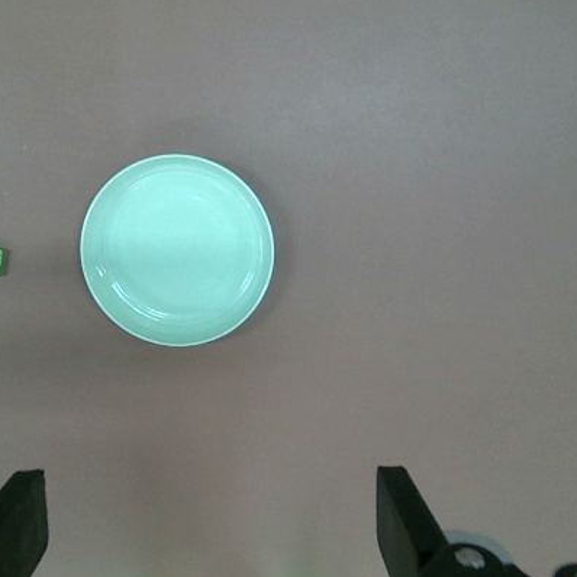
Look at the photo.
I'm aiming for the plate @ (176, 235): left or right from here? left
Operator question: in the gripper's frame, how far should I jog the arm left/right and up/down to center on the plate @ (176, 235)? left 6.1 centimeters; up 4.9 centimeters
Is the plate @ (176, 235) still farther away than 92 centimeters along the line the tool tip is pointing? no
